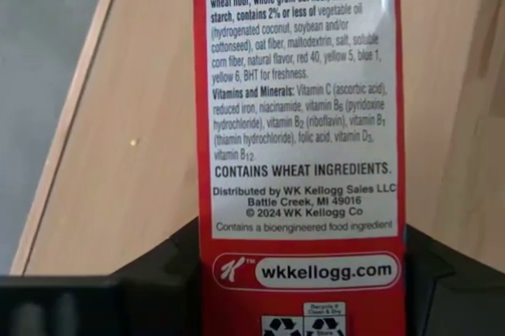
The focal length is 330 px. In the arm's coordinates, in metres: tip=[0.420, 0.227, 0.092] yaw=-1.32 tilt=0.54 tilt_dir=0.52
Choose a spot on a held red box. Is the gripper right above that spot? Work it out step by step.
Held red box: pixel (300, 145)
Going straight down, the gripper lands at: (295, 214)
Error right in the picture ~ 0.005 m
Error up in the picture ~ 0.014 m
Picture right, in the arm's axes = (cos(yaw), sin(yaw)) = (cos(-1.32), sin(-1.32)) = (0.248, -0.969)
Picture up, in the arm's axes = (-sin(yaw), cos(yaw)) = (0.969, 0.248)
Move = error right * picture right + error up * picture up = 0.005 * (0.248, -0.969) + 0.014 * (0.969, 0.248) = (0.015, -0.001) m
Target = tip + move = (0.420, 0.227) + (0.015, -0.001) = (0.435, 0.226) m
Distance to move = sqrt(0.015**2 + (-0.001)**2) = 0.015 m
Lined up (within 0.02 m)? 0.015 < 0.02, so yes
